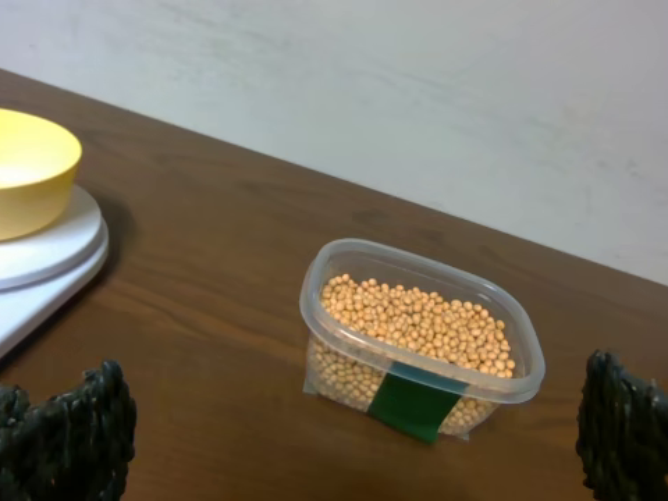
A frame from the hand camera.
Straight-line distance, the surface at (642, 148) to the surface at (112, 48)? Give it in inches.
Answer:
approx. 26.7 inches
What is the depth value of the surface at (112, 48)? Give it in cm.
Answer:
approx. 57.2 centimetres
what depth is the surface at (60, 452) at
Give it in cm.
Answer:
approx. 7.6 centimetres
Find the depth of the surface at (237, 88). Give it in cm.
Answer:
approx. 57.8 centimetres
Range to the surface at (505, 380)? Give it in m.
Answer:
approx. 0.255 metres
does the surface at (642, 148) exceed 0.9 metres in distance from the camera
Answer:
no
